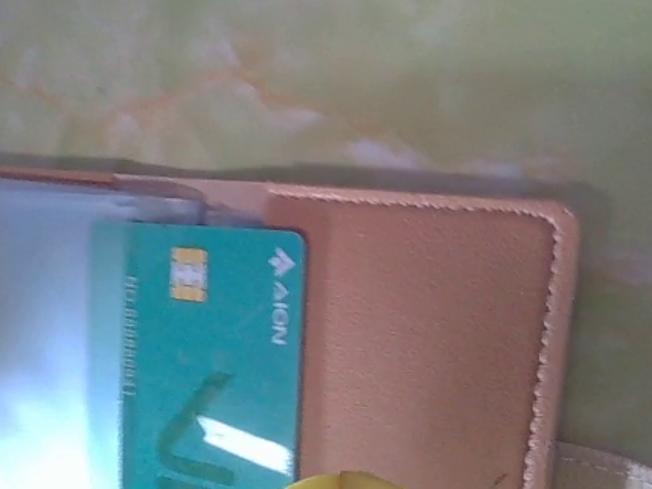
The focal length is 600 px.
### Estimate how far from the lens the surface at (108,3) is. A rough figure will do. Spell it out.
Six inches.

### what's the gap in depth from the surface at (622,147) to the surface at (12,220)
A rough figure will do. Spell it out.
Two inches.

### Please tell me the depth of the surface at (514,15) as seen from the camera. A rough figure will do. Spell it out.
Four inches.

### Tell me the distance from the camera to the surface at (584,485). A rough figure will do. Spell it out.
Four inches.

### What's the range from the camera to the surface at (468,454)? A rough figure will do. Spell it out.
Four inches.

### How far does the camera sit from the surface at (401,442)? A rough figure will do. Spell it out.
Five inches.

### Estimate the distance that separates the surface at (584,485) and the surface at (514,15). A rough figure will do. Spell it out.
Three inches.

